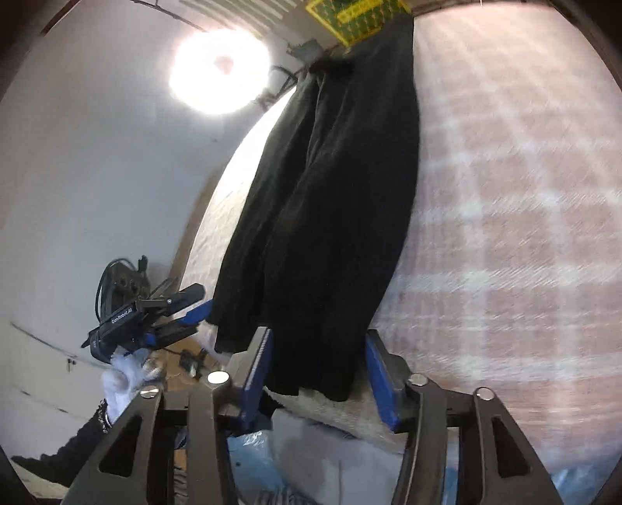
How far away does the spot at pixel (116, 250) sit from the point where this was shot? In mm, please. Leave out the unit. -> 1938
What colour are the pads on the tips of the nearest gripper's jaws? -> The pads are blue.
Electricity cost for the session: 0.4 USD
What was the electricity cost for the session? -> 0.4 USD
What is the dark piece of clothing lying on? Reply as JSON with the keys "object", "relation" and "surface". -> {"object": "dark piece of clothing", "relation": "on", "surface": "pink and white checked cloth"}
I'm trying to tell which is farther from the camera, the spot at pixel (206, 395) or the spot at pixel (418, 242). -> spot at pixel (418, 242)
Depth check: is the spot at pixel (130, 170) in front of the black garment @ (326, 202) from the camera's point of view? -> No
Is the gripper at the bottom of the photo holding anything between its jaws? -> No, its jaws are open and it doesn't seem to be holding anything.
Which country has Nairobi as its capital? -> Nairobi is the capital of Kenya.
